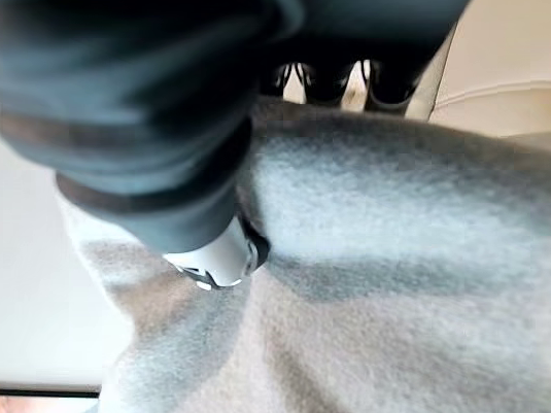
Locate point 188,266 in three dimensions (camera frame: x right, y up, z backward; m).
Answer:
(-0.026, -0.018, -0.096)

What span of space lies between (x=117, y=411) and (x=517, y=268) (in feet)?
0.486

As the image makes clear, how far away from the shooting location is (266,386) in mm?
115

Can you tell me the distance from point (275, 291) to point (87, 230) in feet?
0.242

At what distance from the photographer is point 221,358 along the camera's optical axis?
0.398ft

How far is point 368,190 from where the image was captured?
0.096 metres

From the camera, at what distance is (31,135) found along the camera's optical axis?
0.059 m

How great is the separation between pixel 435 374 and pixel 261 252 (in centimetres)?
7.0

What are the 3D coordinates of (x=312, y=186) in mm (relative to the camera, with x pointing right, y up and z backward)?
(11, 6, -99)

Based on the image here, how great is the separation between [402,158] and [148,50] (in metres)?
0.071

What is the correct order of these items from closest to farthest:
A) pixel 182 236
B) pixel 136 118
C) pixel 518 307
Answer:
1. pixel 136 118
2. pixel 182 236
3. pixel 518 307

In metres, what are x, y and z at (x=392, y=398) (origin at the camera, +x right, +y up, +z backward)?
(0.039, -0.064, -0.107)

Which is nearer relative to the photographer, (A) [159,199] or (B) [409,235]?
(A) [159,199]

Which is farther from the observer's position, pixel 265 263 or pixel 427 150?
pixel 265 263

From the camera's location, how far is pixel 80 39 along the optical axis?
4.6 cm

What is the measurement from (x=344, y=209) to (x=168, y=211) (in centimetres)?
5.3

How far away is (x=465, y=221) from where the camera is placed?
96 mm

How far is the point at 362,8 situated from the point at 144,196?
0.187ft

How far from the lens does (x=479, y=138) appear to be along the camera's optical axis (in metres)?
0.097

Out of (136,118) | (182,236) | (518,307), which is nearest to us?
(136,118)

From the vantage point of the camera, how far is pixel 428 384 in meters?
0.106

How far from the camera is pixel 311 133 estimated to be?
0.097m

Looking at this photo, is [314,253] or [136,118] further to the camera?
[314,253]
